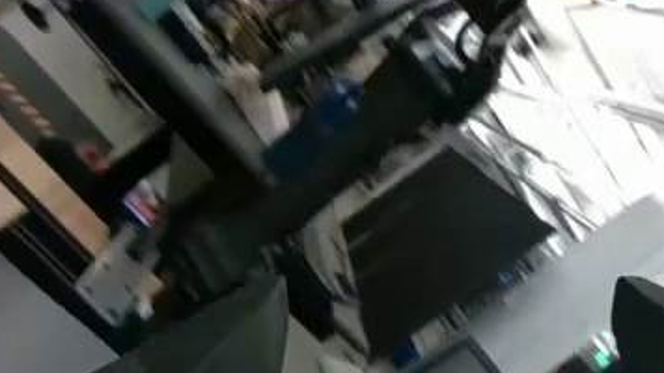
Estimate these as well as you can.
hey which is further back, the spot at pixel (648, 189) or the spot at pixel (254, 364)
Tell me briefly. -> The spot at pixel (648, 189), it's more distant.
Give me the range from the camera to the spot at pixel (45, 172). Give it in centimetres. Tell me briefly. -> It's 70 cm away.
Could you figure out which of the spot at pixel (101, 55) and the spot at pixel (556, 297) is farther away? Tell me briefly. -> The spot at pixel (556, 297) lies farther out.
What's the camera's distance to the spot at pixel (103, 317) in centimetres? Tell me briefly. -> 58 cm.
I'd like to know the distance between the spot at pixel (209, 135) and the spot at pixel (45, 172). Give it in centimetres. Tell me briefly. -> Roughly 25 cm.
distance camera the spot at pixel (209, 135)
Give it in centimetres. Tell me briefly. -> Close to 91 cm.
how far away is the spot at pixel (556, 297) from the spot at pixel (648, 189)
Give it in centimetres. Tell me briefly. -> Looks like 112 cm.
